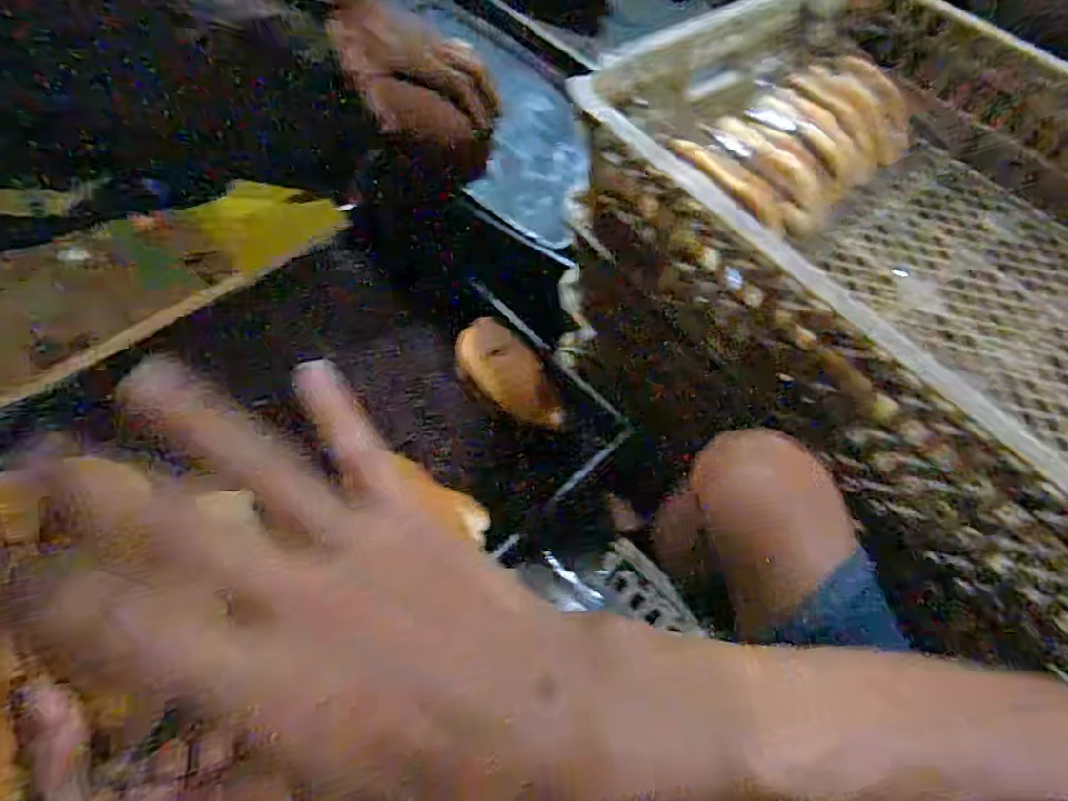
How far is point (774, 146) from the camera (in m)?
0.605
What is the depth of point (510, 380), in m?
0.632
